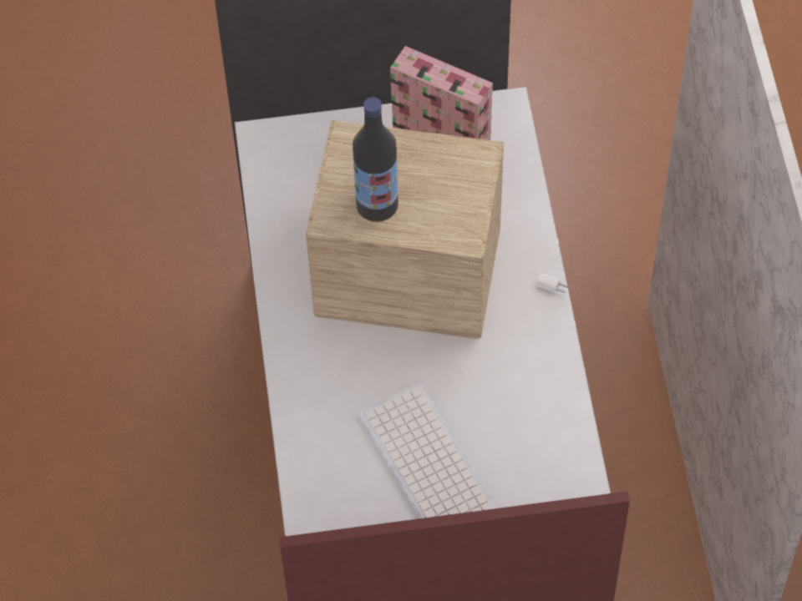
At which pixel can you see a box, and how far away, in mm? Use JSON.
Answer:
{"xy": [439, 98], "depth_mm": 4163}

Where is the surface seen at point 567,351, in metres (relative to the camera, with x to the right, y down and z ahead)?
(0.311, 0.094, 4.165)

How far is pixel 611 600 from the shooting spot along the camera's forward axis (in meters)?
4.221

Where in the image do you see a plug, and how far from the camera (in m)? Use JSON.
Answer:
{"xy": [550, 283], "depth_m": 4.216}

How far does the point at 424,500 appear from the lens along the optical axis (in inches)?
157.13

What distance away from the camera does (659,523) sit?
197.46 inches

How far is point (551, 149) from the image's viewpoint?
5.551 meters

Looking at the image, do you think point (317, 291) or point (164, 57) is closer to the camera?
point (317, 291)

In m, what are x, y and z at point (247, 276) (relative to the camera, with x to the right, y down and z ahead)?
(-0.369, -0.057, 5.373)

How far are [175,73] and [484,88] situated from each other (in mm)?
1732

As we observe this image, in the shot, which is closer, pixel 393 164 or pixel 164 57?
pixel 393 164

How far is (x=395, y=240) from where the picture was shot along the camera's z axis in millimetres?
3960

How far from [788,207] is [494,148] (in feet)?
1.887

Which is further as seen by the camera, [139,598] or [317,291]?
[139,598]

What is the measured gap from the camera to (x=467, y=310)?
4.101 metres

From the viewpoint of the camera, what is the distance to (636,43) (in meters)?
5.718

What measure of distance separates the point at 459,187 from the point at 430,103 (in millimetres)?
247

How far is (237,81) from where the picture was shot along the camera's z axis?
15.548ft

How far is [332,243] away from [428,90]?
38.3 cm
